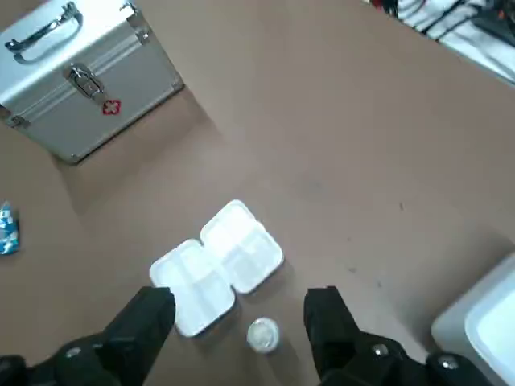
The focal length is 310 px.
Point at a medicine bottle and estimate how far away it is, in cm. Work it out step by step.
Pixel: (263, 334)
Edge pixels: (263, 317), (263, 353)
Size in the image = 353 - 317 = 36 px
True size: about 3.5 cm
Depth = focal length * true size / size in the image = 310 * 3.5 / 36 = 30.1 cm
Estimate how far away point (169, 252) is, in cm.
43.8
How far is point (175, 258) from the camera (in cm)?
41.3
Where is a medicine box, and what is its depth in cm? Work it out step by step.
Pixel: (217, 266)
Edge pixels: (190, 239), (235, 296)
Size in the image = sqrt((235 - 190)^2 + (296 - 239)^2) = 73 px
True size: about 9.7 cm
Depth = focal length * true size / size in the image = 310 * 9.7 / 73 = 41.2 cm
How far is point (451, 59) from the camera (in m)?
0.46
